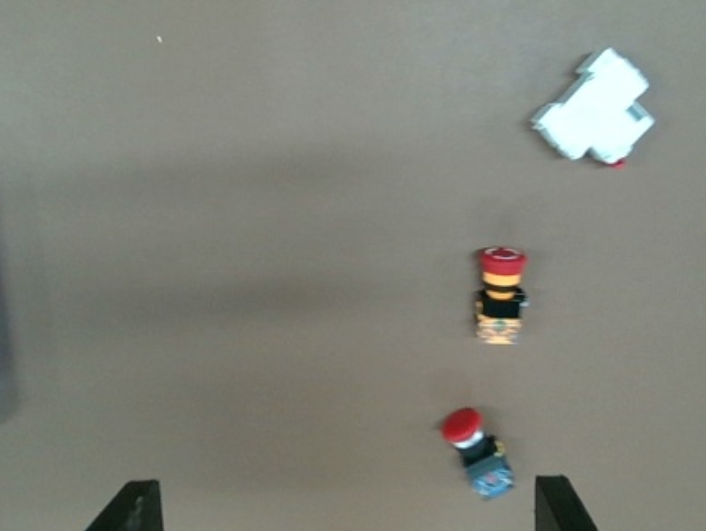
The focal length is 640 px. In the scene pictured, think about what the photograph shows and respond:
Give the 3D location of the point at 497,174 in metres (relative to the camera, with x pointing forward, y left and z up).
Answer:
(0.518, -0.120, 0.075)

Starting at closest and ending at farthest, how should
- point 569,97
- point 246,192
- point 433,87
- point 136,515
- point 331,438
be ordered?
point 136,515, point 569,97, point 433,87, point 246,192, point 331,438

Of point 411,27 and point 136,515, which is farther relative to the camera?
point 411,27

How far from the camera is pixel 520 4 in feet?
1.583

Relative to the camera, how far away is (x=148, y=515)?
143mm

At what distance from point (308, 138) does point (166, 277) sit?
0.574 ft

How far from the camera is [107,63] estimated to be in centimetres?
51.7

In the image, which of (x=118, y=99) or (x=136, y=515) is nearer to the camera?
(x=136, y=515)

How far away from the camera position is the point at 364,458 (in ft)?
1.949

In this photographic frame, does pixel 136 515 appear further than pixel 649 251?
No

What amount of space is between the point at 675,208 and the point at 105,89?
480 mm

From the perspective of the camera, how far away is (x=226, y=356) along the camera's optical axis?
0.576m

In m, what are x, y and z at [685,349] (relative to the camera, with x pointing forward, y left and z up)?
(0.545, -0.295, -0.075)

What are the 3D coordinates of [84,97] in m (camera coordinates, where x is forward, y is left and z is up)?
(0.525, 0.218, 0.137)

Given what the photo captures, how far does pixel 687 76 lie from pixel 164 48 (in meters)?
0.418

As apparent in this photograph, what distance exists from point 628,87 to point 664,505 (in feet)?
1.291

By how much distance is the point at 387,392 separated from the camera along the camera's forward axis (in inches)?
22.64

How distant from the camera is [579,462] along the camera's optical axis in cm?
58.0

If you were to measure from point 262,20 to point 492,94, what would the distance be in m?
0.191

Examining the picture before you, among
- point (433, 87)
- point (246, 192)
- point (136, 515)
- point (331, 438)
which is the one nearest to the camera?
point (136, 515)

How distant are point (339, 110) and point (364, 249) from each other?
11.7 centimetres

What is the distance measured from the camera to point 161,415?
59.6 cm

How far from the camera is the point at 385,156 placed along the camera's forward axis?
1.709ft
